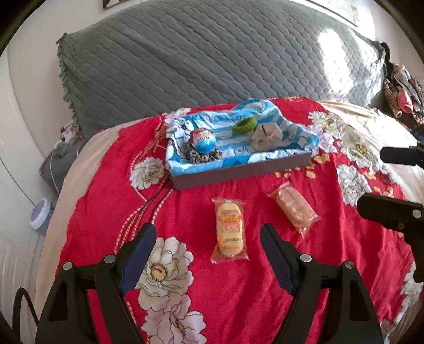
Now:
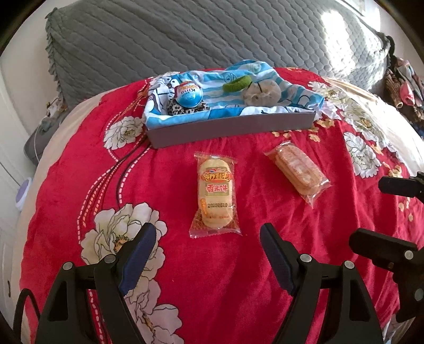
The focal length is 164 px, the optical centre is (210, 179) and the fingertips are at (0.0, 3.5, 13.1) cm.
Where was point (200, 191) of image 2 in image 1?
[218, 229]
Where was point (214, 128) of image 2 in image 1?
[227, 174]
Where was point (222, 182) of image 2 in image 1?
[234, 222]
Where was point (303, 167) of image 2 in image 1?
[297, 206]
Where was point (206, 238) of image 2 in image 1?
[223, 263]
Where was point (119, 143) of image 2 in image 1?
[145, 183]
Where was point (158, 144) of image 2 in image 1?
[180, 187]
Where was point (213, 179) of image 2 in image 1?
[228, 220]
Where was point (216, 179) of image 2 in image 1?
[230, 220]
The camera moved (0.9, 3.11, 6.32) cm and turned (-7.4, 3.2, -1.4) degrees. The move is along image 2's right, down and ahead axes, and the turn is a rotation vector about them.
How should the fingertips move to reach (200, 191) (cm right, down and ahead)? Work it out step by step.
Match in image 1: (218, 229)
Lens distortion: too large to triangulate
Estimated depth: about 18.6 cm
Right of the camera = (x - centre x) * depth / focal length = (200 - 210) * 18.6 / 164 = -1.1 cm
Down from the camera = (y - centre y) * depth / focal length = (191 - 179) * 18.6 / 164 = 1.4 cm
Offset = (right, down, depth) - fingertips = (-1.1, 1.4, 18.6) - (0.0, 3.5, 13.1) = (-1.1, -2.1, 5.5) cm
Between the fingers? no
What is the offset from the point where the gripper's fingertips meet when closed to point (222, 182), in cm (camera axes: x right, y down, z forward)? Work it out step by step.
Match in image 1: (234, 222)
Lens distortion: too large to triangulate
Estimated depth: about 18.7 cm
Right of the camera = (x - centre x) * depth / focal length = (222 - 210) * 18.7 / 164 = 1.4 cm
Down from the camera = (y - centre y) * depth / focal length = (182 - 179) * 18.7 / 164 = 0.3 cm
Offset = (right, down, depth) - fingertips = (1.4, 0.3, 18.7) - (0.0, 3.5, 13.1) = (1.4, -3.2, 5.6) cm
Between the fingers? no
